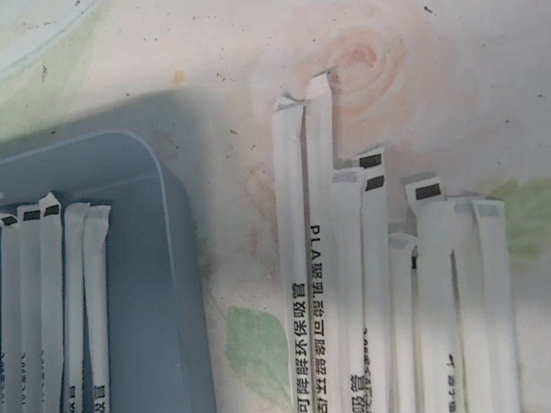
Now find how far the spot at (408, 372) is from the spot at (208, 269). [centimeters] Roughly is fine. About 10 centimeters
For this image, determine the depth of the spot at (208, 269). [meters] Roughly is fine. About 0.21 meters
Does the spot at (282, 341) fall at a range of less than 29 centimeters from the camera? Yes
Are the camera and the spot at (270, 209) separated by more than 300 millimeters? No
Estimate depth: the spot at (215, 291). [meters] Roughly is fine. About 0.21 meters
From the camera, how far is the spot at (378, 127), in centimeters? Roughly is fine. About 21 centimeters
